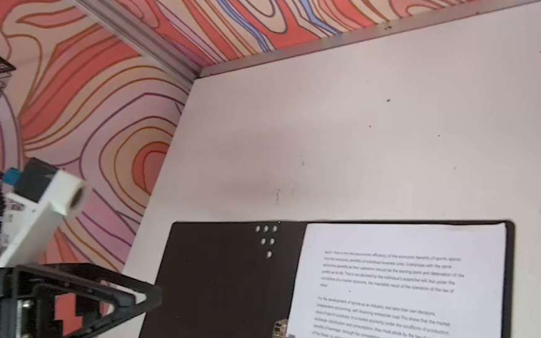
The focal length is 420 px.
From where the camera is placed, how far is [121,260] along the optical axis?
2.541ft

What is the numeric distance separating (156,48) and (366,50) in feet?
1.41

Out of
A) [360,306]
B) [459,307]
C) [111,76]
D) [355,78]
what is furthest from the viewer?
[111,76]

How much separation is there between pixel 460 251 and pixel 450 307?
0.04 m

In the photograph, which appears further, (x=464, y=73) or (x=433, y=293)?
(x=464, y=73)

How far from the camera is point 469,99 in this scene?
15.70 inches

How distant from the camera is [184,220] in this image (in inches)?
25.46

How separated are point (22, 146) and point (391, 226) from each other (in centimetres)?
57.1

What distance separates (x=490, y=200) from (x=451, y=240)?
0.154 ft

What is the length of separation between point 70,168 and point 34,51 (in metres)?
0.17

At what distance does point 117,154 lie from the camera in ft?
2.54

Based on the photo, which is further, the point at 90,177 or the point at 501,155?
the point at 90,177

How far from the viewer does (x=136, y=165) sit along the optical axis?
796mm

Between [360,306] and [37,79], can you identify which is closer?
[360,306]

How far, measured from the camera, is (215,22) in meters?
0.70

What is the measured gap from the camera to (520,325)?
0.29 meters

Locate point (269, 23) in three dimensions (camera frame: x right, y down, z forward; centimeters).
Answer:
(0.1, -20.6, 64.9)

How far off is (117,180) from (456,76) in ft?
1.93

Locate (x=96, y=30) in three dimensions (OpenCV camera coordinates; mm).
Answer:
(-290, -218, 754)

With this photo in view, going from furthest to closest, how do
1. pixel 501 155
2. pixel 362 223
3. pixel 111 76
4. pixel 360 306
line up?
1. pixel 111 76
2. pixel 362 223
3. pixel 360 306
4. pixel 501 155

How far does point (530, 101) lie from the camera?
1.169 ft

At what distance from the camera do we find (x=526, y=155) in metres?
0.34

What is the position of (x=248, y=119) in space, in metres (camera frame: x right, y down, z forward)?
(-0.031, -0.068, 0.644)
